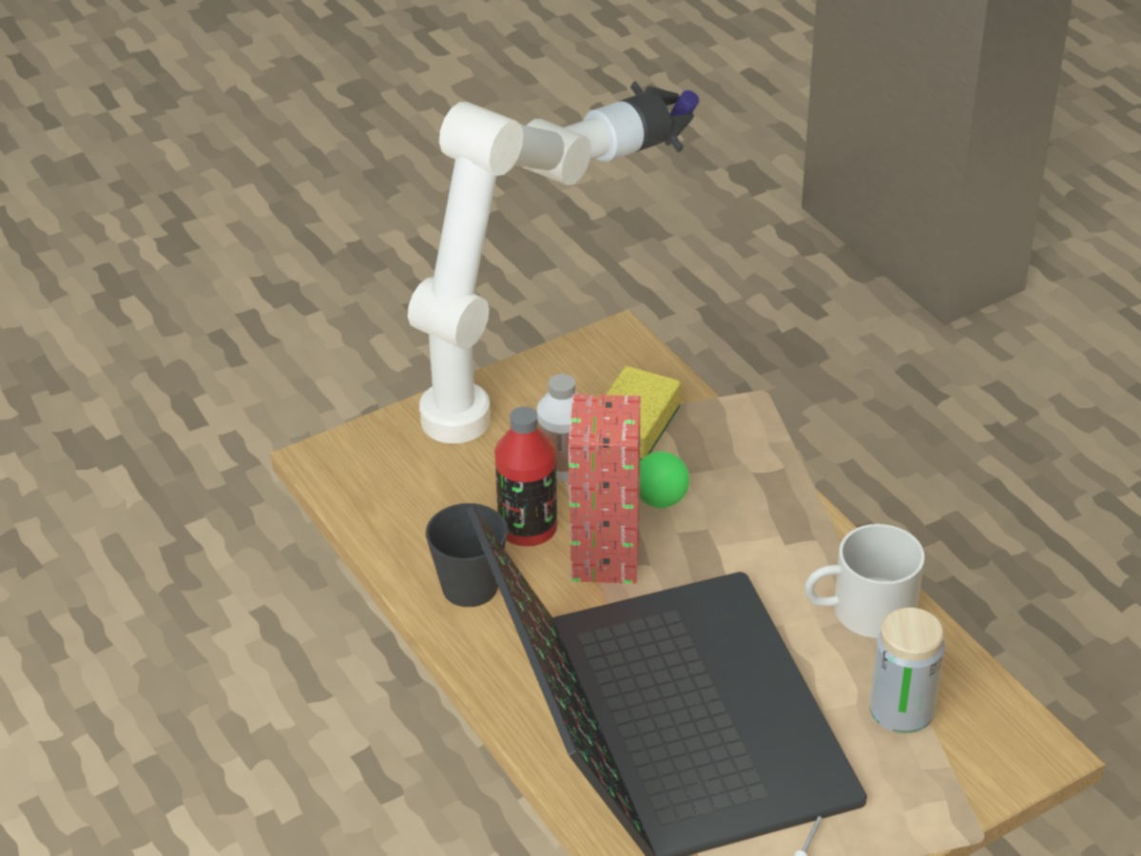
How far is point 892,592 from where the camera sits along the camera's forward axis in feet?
7.18

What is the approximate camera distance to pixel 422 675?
3.17 meters

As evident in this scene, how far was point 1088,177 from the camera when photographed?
4.12m

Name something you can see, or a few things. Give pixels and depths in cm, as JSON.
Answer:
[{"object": "cylinder", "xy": [686, 104], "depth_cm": 266.0}, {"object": "bottle", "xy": [527, 480], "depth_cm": 227.8}]

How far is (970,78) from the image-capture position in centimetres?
344.8

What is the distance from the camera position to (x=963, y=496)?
11.308 ft

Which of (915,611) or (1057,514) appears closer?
(915,611)

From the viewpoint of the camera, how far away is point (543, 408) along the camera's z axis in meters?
2.37

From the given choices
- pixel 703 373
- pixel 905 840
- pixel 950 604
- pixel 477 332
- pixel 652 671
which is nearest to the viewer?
pixel 905 840

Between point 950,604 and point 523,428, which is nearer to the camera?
point 523,428

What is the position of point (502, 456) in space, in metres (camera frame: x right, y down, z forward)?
(-0.073, 0.030, 2.276)

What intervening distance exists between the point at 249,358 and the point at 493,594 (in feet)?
5.13

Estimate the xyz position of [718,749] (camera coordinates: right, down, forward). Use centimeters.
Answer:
(14.8, 32.0, 210.6)

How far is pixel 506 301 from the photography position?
3847 millimetres

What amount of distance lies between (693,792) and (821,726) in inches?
6.19

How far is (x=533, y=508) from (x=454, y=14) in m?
2.52

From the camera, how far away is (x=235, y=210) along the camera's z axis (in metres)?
4.07

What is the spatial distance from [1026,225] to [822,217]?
42.0cm
